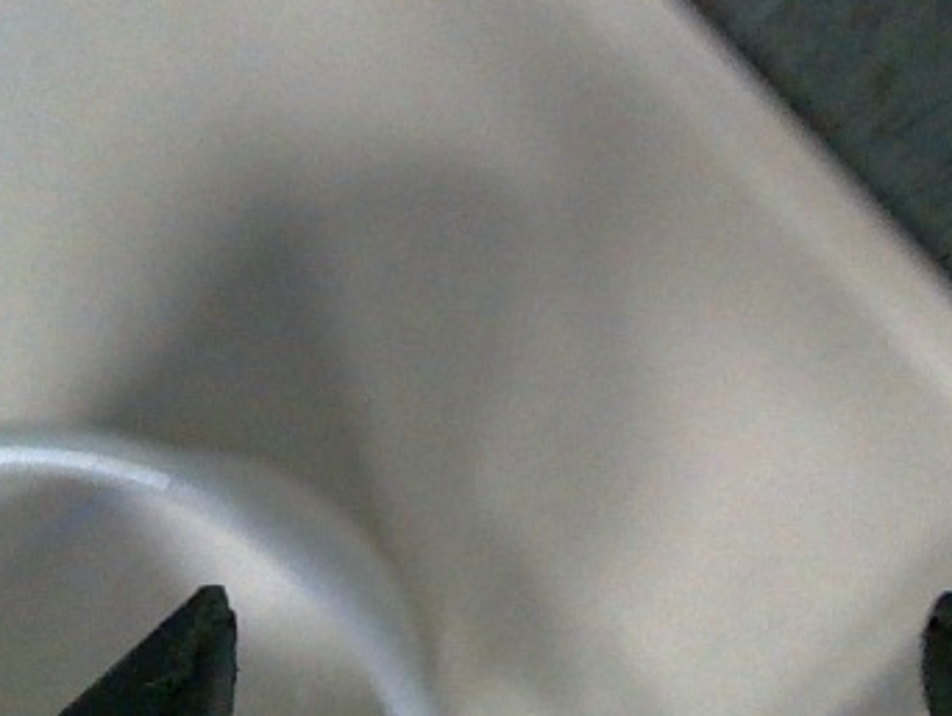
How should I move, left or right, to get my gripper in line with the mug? left
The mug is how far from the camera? 19.0 centimeters
